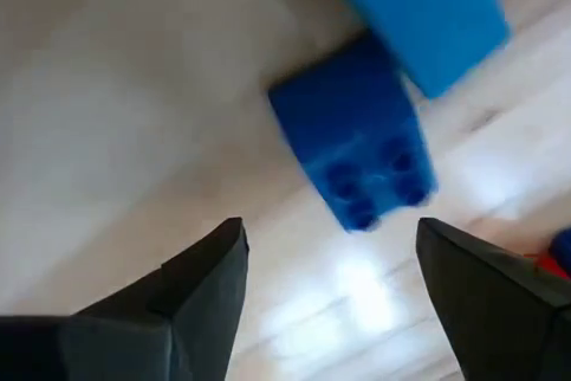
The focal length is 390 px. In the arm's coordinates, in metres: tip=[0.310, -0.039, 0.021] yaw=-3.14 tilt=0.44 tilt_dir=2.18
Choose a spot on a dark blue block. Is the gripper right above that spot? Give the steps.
Dark blue block: at (362, 149)
Going straight down, the gripper lands at: (334, 223)
Error right in the image ≈ 0.006 m
Error up in the image ≈ 0.026 m
Image right, in the arm's axes = (cos(yaw), sin(yaw)) = (cos(-3.14), sin(-3.14)) = (-1.000, -0.002)
Image up, in the arm's axes = (-sin(yaw), cos(yaw)) = (0.002, -1.000)
Move = error right × image right + error up × image up = 0.006 × (-1.000, -0.002) + 0.026 × (0.002, -1.000) = (-0.006, -0.026) m
New position = tip + move = (0.310, -0.039) + (-0.006, -0.026) = (0.304, -0.065) m
Distance to move = √((-0.006)² + (-0.026)²) = 0.027 m
Lined up (within 0.02 m)? 0.027 ≥ 0.02, so no
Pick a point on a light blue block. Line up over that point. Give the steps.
Light blue block: at (415, 8)
Going straight down, the gripper lands at: (334, 223)
Error right in the image ≈ 0.016 m
Error up in the image ≈ 0.059 m
Image right, in the arm's axes = (cos(yaw), sin(yaw)) = (cos(-3.14), sin(-3.14)) = (-1.000, -0.002)
Image up, in the arm's axes = (-sin(yaw), cos(yaw)) = (0.002, -1.000)
Move = error right × image right + error up × image up = 0.016 × (-1.000, -0.002) + 0.059 × (0.002, -1.000) = (-0.016, -0.059) m
New position = tip + move = (0.310, -0.039) + (-0.016, -0.059) = (0.294, -0.098) m
Distance to move = √((-0.016)² + (-0.059)²) = 0.061 m
Lined up before moving (within 0.02 m)? 0.061 ≥ 0.02, so no
